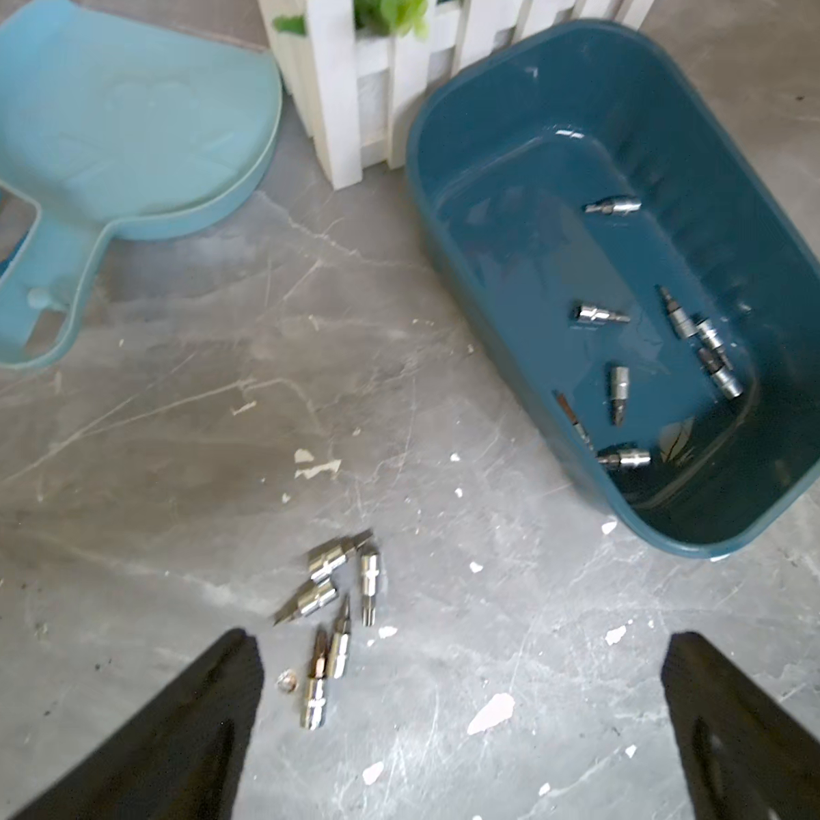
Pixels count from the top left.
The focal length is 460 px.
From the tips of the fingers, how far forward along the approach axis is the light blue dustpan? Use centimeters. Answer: 23.2cm
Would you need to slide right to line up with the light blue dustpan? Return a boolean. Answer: false
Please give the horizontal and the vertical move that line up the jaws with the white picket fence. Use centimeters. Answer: 4.4cm to the left, then 11.6cm up
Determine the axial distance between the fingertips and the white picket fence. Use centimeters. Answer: 18.6cm
